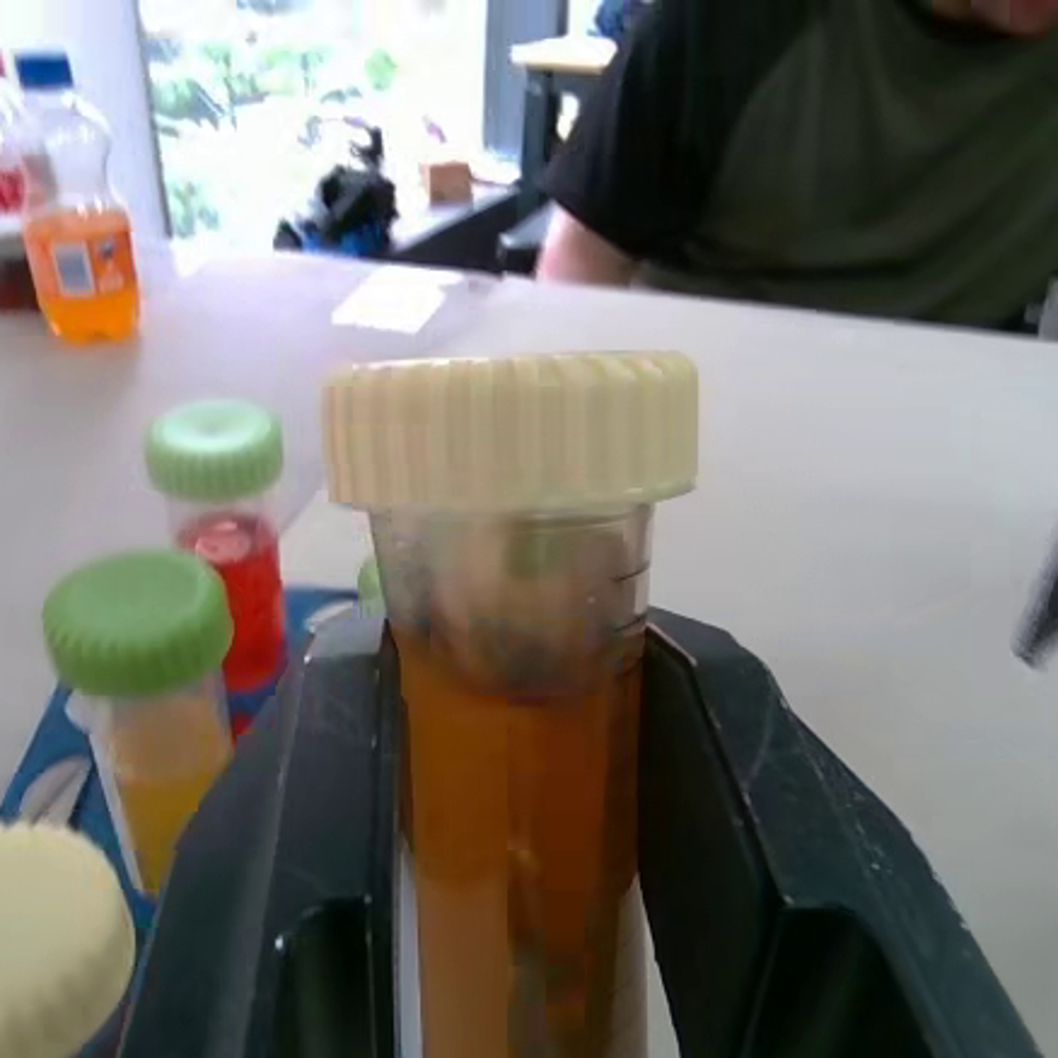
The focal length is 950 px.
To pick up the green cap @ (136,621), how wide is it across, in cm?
roughly 3.5 cm
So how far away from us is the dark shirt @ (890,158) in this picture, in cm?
81.9 cm or so.
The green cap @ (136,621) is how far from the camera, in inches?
Approximately 7.1 in.
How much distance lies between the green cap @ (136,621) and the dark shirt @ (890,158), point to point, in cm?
About 87.2 cm.
